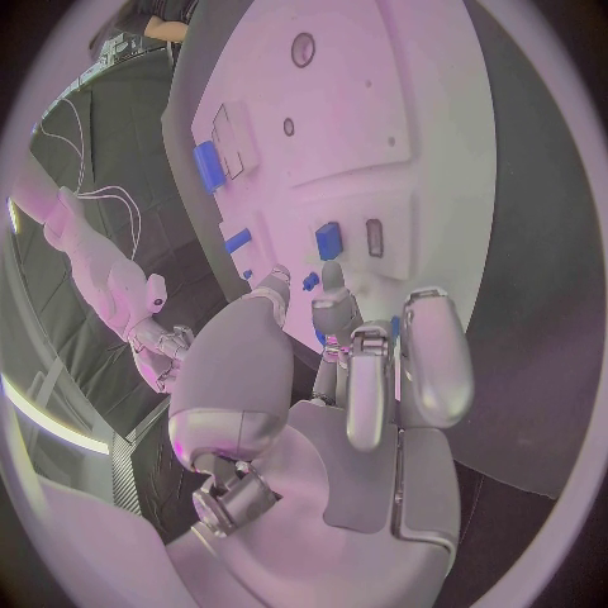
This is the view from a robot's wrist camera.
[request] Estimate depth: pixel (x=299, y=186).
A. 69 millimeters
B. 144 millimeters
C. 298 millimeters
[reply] B
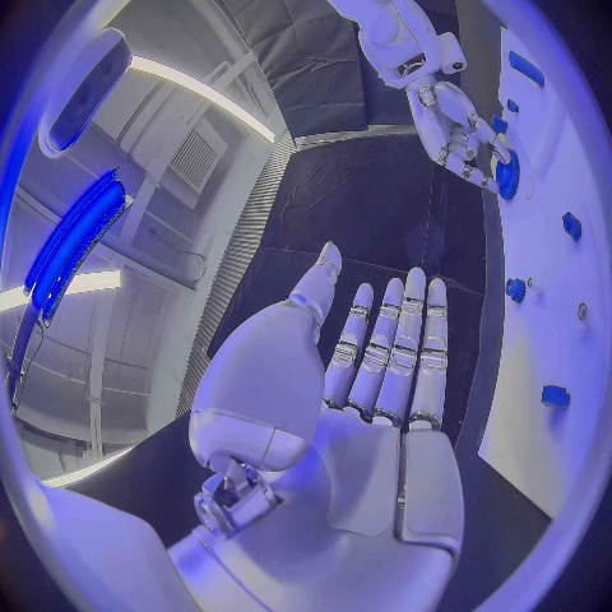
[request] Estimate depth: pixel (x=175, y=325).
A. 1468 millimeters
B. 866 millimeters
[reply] A
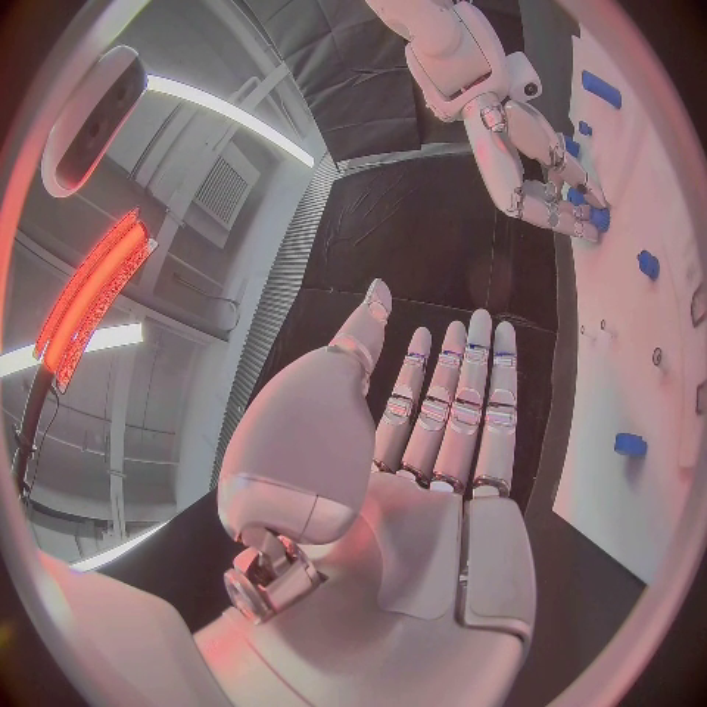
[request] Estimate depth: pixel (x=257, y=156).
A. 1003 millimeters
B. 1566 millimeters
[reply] B
